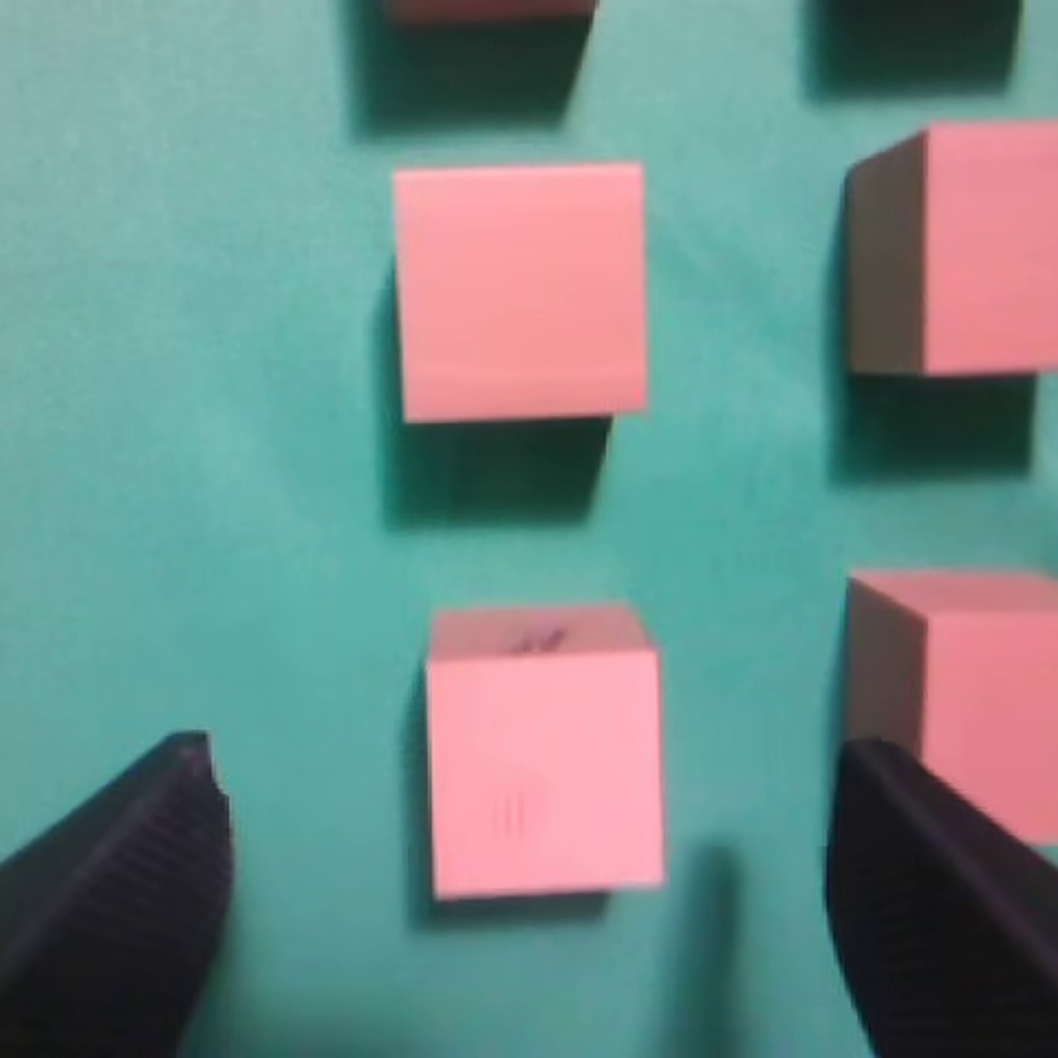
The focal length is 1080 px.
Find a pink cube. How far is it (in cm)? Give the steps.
Pixel: (541, 695)
Opposite edges: (540, 609), (550, 891)
Apparent size = √((550 - 540)² + (891 - 609)²) = 282 px
Actual size ≈ 3.9 cm
Distance = focal length · actual size / apparent size = 1080 · 3.9 / 282 = 14.9 cm
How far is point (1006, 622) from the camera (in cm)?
14.1
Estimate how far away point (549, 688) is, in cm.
13.9
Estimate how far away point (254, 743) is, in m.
0.167
